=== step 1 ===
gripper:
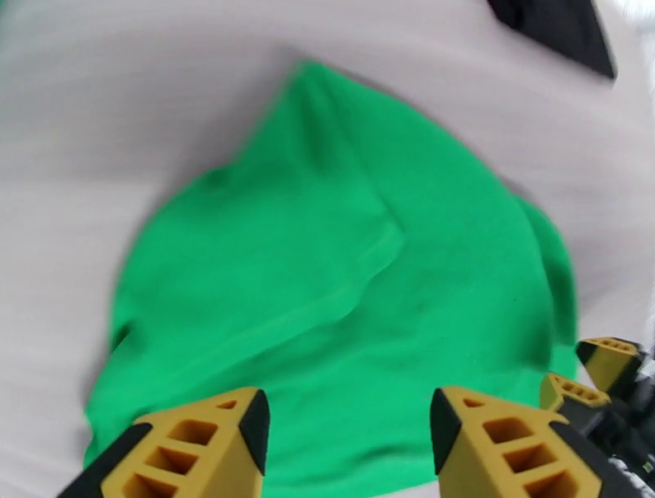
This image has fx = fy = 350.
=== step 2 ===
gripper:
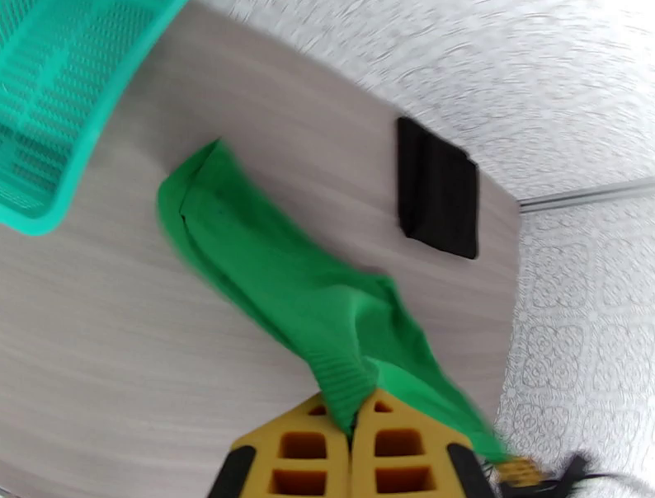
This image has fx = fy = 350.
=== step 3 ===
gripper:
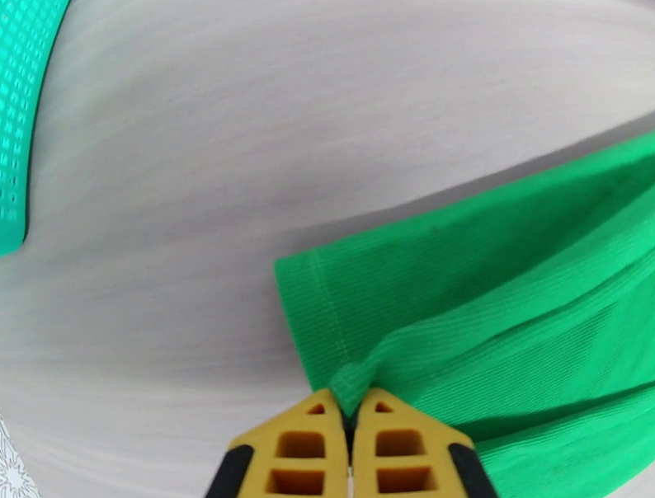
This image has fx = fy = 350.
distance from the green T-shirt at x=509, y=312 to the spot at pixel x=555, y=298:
0.9 in
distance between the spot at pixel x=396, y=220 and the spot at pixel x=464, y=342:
2.1 in
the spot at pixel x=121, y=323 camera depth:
5.6 in
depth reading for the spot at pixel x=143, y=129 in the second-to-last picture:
13.1 in
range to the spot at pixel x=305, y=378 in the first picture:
8.3 in
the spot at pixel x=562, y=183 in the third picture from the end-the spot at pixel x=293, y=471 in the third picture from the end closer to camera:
The spot at pixel x=293, y=471 in the third picture from the end
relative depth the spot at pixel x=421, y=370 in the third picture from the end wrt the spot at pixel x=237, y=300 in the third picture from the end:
1.8 in
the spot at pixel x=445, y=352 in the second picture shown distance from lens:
24.1 in
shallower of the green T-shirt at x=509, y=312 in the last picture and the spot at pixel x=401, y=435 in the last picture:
The spot at pixel x=401, y=435 in the last picture
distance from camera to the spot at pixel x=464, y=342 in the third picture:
4.5 in
